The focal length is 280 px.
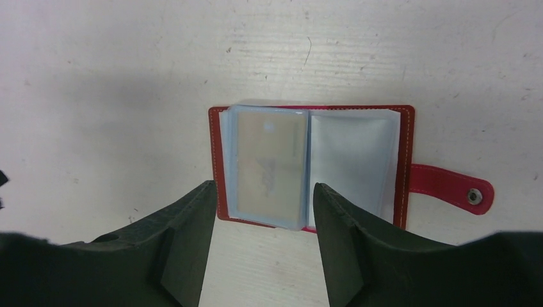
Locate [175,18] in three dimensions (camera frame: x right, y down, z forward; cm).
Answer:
(-7.9, -11.4, 23.4)

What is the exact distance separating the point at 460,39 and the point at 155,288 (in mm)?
212

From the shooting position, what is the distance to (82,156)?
0.305 metres

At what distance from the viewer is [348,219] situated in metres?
0.092

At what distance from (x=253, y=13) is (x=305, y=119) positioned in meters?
0.092

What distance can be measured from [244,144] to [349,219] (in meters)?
0.142

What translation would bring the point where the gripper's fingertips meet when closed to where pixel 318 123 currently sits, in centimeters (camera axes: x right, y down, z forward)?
(3.9, -4.0, 5.6)

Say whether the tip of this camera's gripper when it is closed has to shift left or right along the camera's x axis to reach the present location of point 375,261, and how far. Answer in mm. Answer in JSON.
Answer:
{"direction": "right", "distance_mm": 28}

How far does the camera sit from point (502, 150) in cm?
18.0

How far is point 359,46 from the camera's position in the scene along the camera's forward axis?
194 millimetres

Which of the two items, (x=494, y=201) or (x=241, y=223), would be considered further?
(x=241, y=223)

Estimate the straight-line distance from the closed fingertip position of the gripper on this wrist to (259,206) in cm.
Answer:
8.5

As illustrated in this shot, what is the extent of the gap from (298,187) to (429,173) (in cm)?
9.2

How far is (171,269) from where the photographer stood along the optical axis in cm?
7.9

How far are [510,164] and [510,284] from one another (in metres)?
0.196

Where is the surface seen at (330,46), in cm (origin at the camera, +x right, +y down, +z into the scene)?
(4.4, -7.7, 20.0)

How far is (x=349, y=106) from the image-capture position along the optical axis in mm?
203

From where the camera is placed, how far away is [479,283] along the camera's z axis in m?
0.038

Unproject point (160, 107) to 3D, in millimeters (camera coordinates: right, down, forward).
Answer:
(-101, -43, 258)

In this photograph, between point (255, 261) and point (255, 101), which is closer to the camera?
point (255, 101)

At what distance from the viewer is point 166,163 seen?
270 millimetres

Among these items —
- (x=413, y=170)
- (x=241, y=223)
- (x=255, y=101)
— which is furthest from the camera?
(x=241, y=223)

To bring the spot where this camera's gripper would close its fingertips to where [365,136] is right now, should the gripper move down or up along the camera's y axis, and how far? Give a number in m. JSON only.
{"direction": "up", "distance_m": 0.030}

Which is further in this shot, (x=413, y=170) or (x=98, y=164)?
(x=98, y=164)

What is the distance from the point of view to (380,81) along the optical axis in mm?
195

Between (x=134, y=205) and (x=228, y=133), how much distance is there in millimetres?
148

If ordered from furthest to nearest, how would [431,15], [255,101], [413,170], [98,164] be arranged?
1. [98,164]
2. [255,101]
3. [413,170]
4. [431,15]
